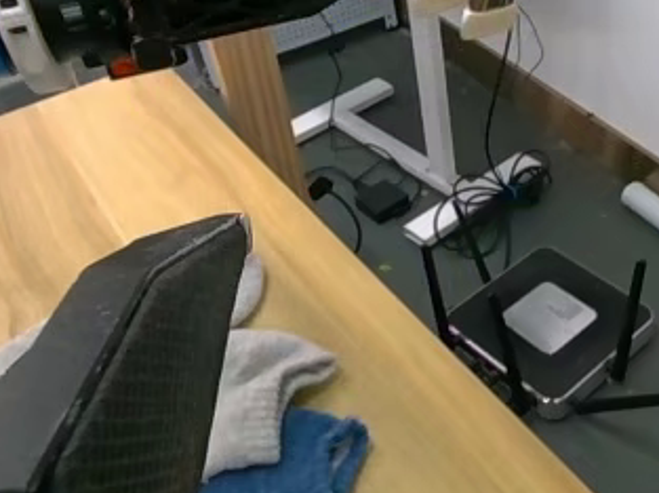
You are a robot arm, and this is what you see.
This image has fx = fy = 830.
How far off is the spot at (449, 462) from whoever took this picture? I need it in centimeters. About 37 centimeters
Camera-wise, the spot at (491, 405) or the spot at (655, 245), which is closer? The spot at (491, 405)
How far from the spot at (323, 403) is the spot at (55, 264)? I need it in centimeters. About 21 centimeters
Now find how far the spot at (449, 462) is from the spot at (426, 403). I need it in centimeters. About 3 centimeters
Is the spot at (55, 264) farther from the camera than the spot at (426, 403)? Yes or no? Yes
